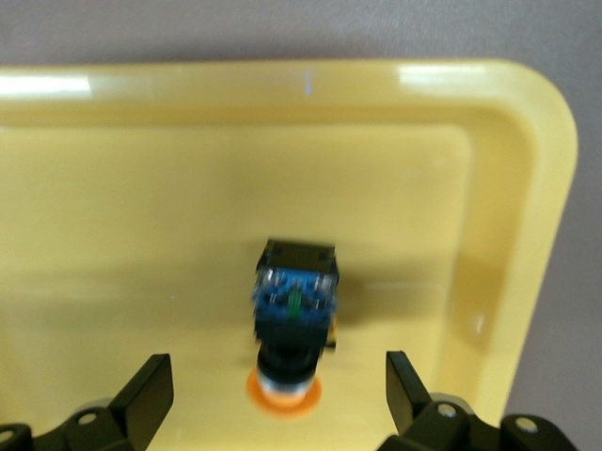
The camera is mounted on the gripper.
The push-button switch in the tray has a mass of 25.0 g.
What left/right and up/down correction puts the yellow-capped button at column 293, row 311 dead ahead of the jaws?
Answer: right by 0.3 in, up by 1.0 in
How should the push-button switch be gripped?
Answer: Gently, by its body sides
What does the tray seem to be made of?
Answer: The tray seems to be made of smooth, glossy plastic.
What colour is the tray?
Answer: Yellow
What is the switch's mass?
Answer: The switch has a mass of 25.0 g.
